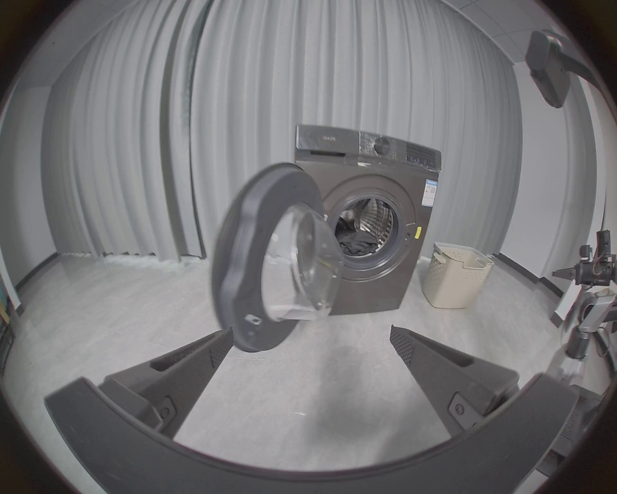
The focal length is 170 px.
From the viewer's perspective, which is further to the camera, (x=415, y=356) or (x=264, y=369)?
(x=264, y=369)

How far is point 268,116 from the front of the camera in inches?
35.67

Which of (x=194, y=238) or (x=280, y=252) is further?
(x=194, y=238)

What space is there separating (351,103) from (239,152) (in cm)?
80.7

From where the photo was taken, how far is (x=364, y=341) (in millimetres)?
708

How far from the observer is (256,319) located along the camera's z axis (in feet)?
0.913

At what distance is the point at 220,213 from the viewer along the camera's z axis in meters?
1.113

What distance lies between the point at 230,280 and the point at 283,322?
204mm

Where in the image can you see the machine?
[369,213]

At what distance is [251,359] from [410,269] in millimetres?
848

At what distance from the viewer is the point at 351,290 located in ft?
2.540

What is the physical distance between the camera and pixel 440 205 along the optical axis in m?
1.228

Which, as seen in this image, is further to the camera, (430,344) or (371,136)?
(371,136)

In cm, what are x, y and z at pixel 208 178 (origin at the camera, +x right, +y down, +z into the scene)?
(-68.1, -47.1, 100.3)

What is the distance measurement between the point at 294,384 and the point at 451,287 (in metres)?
0.990

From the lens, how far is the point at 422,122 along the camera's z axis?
3.011 ft

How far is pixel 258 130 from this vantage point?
906 millimetres

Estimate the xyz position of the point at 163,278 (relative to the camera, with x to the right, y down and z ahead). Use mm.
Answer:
(-1107, 243, 1033)
